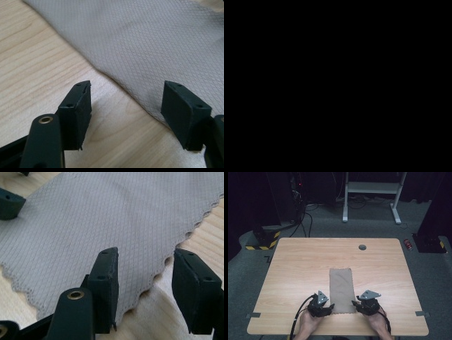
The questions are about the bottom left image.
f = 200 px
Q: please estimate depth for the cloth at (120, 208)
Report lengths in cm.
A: 15.6 cm
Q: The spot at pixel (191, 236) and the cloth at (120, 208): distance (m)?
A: 0.059 m
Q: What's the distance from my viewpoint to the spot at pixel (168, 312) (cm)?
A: 11.1 cm
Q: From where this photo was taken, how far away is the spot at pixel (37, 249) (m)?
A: 0.142 m
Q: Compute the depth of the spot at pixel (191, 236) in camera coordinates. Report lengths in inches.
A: 5.4 in
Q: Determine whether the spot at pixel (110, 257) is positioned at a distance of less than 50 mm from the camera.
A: no
